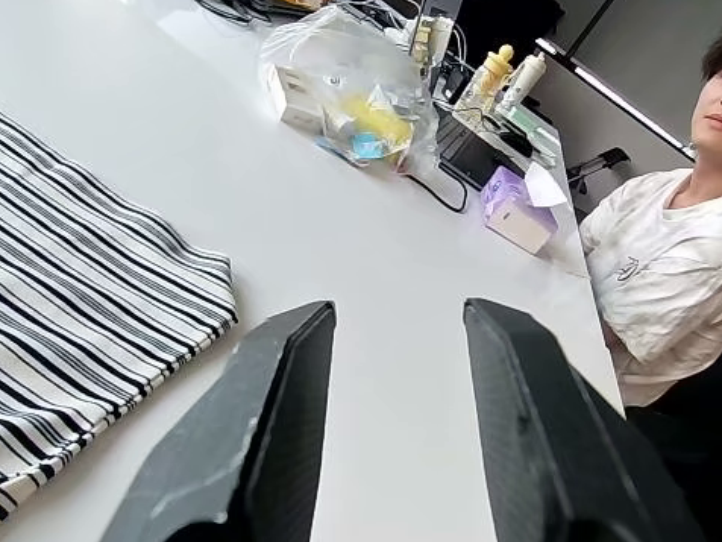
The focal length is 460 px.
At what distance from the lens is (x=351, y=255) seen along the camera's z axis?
43.9 cm

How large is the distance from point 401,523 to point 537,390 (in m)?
0.243

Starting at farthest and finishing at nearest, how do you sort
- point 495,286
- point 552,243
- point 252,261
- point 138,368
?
point 552,243, point 495,286, point 252,261, point 138,368

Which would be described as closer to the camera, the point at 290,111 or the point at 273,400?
the point at 273,400

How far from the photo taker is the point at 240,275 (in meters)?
0.353

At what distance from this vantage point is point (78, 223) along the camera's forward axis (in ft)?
1.035

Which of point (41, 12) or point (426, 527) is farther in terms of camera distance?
point (41, 12)

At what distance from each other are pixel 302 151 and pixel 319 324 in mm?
487

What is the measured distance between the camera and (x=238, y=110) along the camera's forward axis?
54.2 cm

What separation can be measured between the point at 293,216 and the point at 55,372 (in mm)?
242

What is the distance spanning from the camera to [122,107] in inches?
17.13

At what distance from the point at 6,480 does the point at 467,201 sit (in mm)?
624

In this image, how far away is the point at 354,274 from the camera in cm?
42.2

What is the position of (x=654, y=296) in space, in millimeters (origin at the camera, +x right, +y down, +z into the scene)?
(477, 42, 708)

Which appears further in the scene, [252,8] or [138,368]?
[252,8]

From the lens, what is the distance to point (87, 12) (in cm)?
52.7

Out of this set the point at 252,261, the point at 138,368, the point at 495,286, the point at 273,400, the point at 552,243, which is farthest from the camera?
the point at 552,243

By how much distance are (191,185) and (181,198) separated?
0.022 metres

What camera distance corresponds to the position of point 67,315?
0.268m

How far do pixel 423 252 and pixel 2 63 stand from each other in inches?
15.83

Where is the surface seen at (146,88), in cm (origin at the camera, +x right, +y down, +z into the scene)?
(-20.7, -17.7, 47.7)

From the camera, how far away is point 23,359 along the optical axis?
9.40 inches

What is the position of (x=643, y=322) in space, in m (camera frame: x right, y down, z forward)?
(0.461, 0.084, 0.711)
